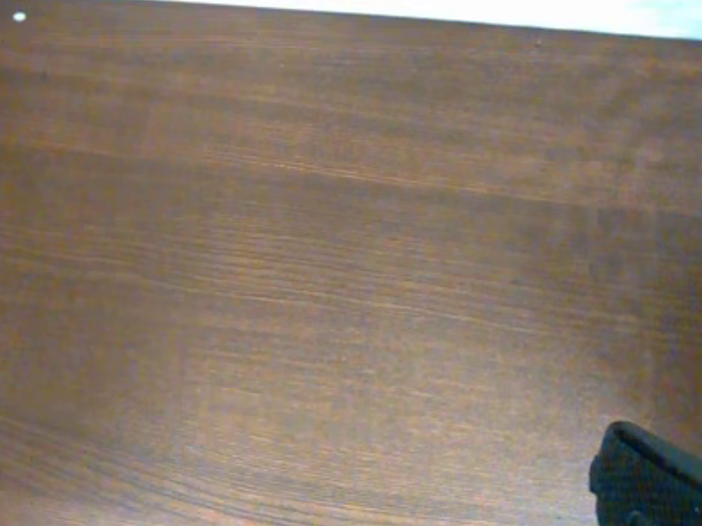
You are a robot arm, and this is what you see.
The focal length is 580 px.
Range to the spot at pixel <392, 146>? (in inches)
around 18.6 inches

How far is the spot at pixel <73, 408> from the spot at pixel <392, 146>? (in inches)
around 12.9 inches

How far back from the lens is the spot at pixel <4, 172>? (in inches)
around 18.8 inches

From this vantage point, how far off is the spot at pixel <156, 75>? (in inches)
around 19.3 inches

Estimate the true distance between the spot at pixel <472, 401> and the spot at pixel <252, 176>. (in inches)
around 9.7 inches

camera to the spot at pixel <472, 401> distance pls
(in inches)
around 17.1 inches

